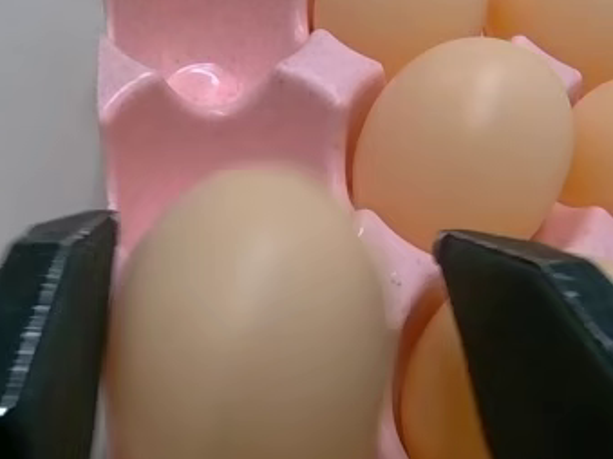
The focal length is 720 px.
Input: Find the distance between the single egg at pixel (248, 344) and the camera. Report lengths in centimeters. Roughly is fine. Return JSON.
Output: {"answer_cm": 8}
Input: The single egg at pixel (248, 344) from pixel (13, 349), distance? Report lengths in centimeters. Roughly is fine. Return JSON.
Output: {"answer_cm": 3}
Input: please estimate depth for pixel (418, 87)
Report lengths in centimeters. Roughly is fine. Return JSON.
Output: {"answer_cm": 13}
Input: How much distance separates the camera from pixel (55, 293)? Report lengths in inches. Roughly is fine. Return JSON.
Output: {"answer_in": 3}
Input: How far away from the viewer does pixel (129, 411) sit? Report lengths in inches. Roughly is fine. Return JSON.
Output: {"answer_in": 3}
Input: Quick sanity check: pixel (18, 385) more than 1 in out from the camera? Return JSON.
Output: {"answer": true}
